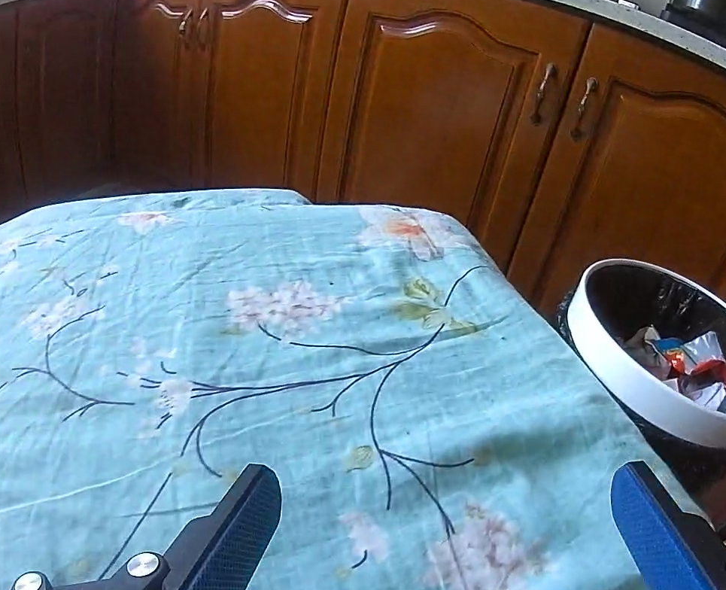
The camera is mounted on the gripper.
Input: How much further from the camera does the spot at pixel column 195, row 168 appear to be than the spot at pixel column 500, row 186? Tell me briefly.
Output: Just about 415 mm.
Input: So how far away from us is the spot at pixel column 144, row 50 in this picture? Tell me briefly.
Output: Depth: 1139 mm.
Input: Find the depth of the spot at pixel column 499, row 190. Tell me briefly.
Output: I'd say 810 mm.
